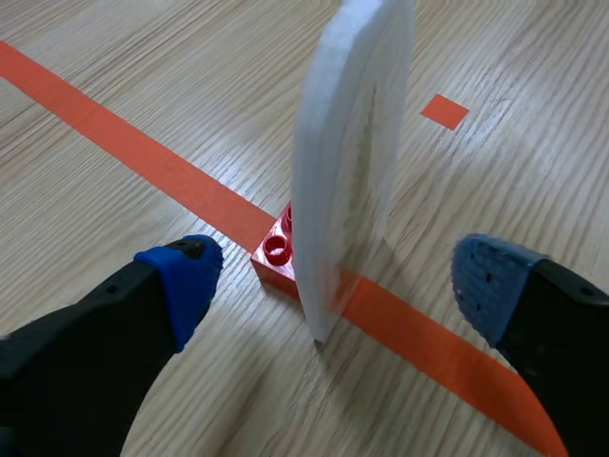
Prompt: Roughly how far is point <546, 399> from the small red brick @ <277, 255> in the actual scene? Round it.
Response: I get 9 centimeters.

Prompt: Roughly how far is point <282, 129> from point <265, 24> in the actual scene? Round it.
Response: I get 9 centimeters.

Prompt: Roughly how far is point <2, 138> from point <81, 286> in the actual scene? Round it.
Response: I get 11 centimeters.

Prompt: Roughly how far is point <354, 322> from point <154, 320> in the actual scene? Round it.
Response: I get 8 centimeters.

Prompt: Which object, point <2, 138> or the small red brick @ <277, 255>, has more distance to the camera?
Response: I'd go with point <2, 138>.

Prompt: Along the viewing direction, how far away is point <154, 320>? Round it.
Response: It's roughly 9 centimeters from the lens.

